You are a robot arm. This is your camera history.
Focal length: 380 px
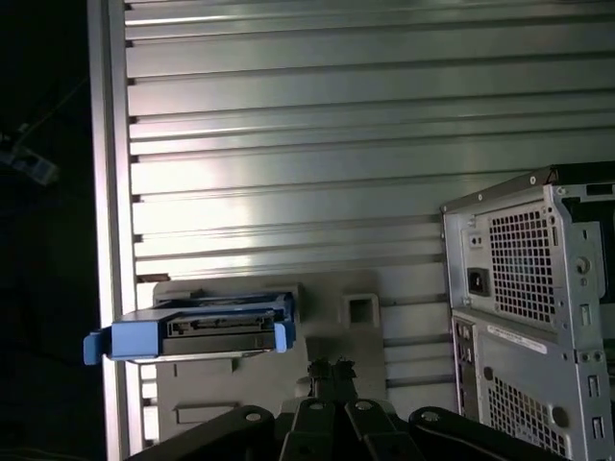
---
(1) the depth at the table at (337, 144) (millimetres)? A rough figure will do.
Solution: 382
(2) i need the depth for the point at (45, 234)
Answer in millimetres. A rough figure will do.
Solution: 1188
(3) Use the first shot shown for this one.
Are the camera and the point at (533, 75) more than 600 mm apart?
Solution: No.
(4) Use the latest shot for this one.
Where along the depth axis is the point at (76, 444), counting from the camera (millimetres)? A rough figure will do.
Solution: 1167
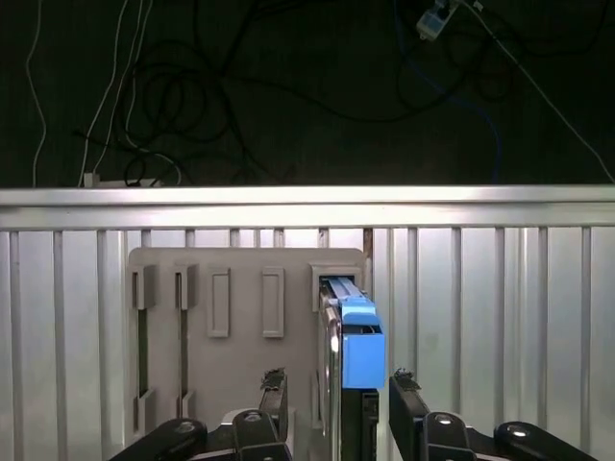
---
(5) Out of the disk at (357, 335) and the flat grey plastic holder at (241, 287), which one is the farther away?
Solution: flat grey plastic holder
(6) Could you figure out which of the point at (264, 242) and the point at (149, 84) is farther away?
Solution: point at (149, 84)
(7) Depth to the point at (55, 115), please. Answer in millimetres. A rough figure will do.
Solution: 1180
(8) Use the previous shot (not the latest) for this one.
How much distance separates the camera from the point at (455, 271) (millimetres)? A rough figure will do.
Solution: 365
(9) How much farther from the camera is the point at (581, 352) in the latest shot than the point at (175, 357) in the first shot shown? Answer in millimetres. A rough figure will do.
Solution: 127
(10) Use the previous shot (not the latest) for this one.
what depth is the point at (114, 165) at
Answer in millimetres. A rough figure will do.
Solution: 379
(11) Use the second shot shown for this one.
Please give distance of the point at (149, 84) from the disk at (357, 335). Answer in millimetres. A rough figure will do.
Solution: 1230
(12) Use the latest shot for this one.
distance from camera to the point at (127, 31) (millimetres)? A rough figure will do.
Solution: 1174
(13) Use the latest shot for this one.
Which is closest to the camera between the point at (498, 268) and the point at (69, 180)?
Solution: point at (498, 268)
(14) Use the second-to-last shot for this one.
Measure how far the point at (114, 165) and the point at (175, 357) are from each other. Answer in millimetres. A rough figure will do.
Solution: 245
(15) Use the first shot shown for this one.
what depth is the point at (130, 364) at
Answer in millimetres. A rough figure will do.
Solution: 366
